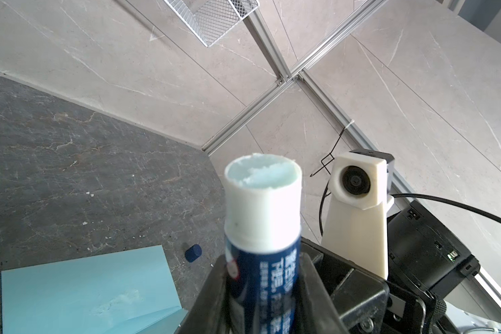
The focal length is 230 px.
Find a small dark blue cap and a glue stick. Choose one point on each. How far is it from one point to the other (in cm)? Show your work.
Small dark blue cap: pixel (193, 252), depth ~ 46.7 cm
Glue stick: pixel (262, 177), depth ~ 6.6 cm
Gap across the image ~ 25.1 cm
Depth gap = 46.7 - 6.6 = 40.1 cm
Distance = sqrt(gap across the image**2 + depth gap**2) = sqrt(25.1**2 + 40.1**2) = 47.3 cm
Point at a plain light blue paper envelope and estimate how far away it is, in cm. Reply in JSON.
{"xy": [96, 304], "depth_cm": 29.1}
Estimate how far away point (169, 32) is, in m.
0.51
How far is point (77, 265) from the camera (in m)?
0.30
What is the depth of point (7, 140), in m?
0.33
